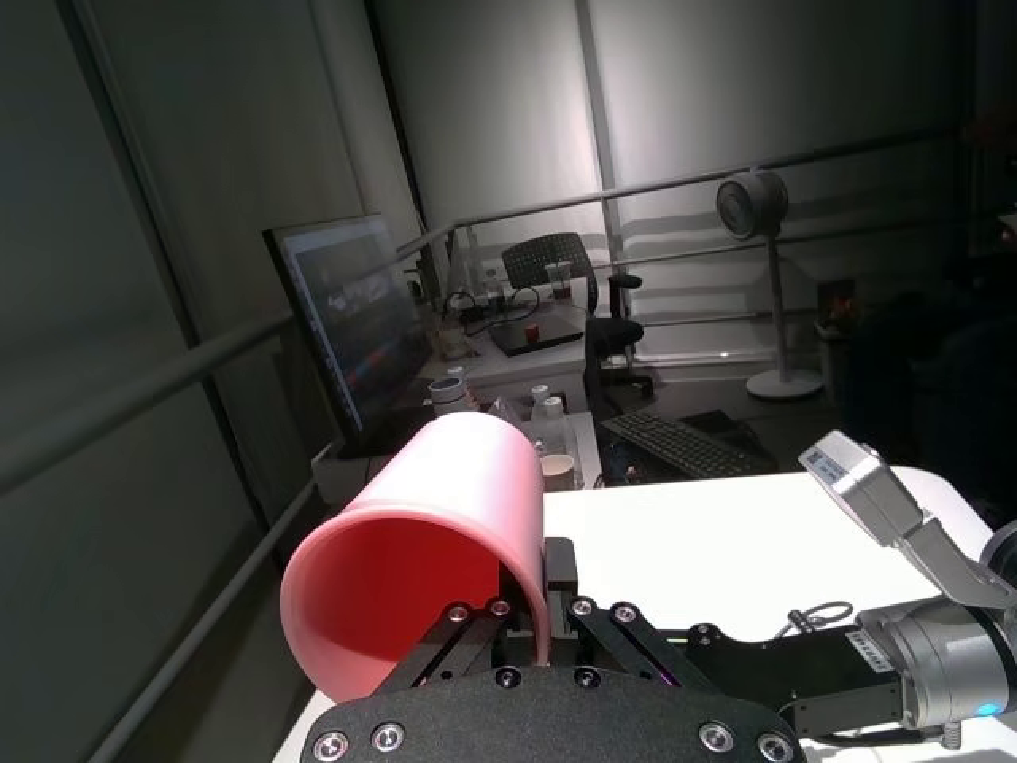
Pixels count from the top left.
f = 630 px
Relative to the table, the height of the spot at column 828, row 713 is 3.8 inches.
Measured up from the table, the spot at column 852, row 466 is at 8.8 inches.
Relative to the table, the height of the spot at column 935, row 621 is 5.0 inches.
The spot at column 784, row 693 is 4.3 inches above the table.
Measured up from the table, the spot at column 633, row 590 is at 0.0 inches.
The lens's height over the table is 14.2 inches.
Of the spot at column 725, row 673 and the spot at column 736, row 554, the spot at column 725, row 673 is higher.
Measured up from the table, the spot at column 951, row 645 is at 4.8 inches.
